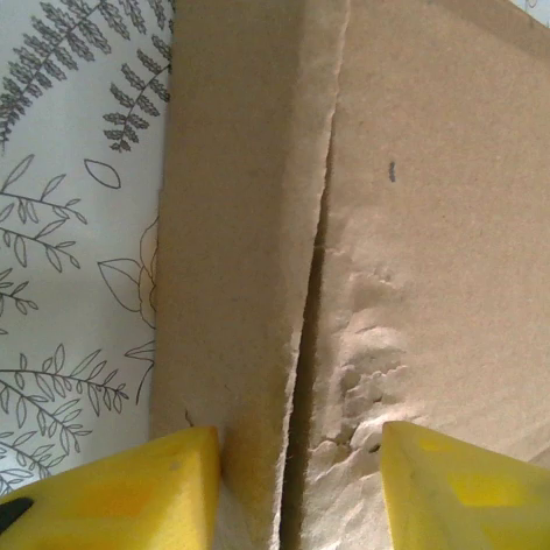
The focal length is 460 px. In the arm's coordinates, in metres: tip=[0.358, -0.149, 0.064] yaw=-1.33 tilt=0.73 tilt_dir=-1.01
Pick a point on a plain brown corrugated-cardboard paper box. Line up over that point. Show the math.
Plain brown corrugated-cardboard paper box: pixel (469, 171)
Spot straight below the gripper: (301, 446)
Error right in the picture ~ 0.058 m
Error up in the picture ~ 0.054 m
Picture right, in the arm's axes = (cos(yaw), sin(yaw)) = (cos(-1.33), sin(-1.33)) = (0.238, -0.971)
Picture up, in the arm's axes = (-sin(yaw), cos(yaw)) = (0.971, 0.238)
Move = error right * picture right + error up * picture up = 0.058 * (0.238, -0.971) + 0.054 * (0.971, 0.238) = (0.066, -0.043) m
New position = tip + move = (0.358, -0.149) + (0.066, -0.043) = (0.424, -0.192) m
Distance to move = sqrt(0.066**2 + (-0.043)**2) = 0.079 m
Lined up already (within 0.02 m)? 0.079 >= 0.02, so no
